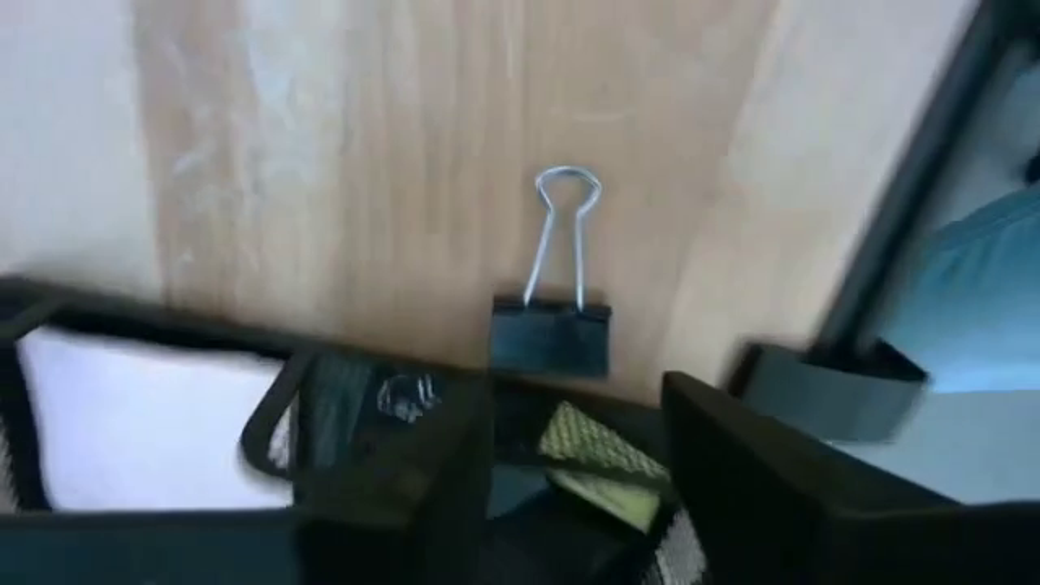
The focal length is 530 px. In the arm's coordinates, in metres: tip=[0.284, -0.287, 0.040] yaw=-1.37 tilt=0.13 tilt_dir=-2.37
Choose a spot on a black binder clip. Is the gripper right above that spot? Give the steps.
Black binder clip: pixel (550, 333)
Going straight down, the gripper lands at: (554, 313)
Error right in the picture ≈ -0.001 m
Error up in the picture ≈ -0.006 m
Picture right, in the arm's axes = (cos(yaw), sin(yaw)) = (cos(-1.37), sin(-1.37)) = (0.199, -0.980)
Picture up, in the arm's axes = (-sin(yaw), cos(yaw)) = (0.980, 0.199)
Move = error right × picture right + error up × picture up = -0.001 × (0.199, -0.980) + (-0.006) × (0.980, 0.199) = (-0.006, 0.000) m
New position = tip + move = (0.284, -0.287) + (-0.006, 0.000) = (0.278, -0.287) m
Distance to move = √((-0.006)² + 0.000²) = 0.006 m
Lined up (within 0.02 m)? 0.006 < 0.02, so yes
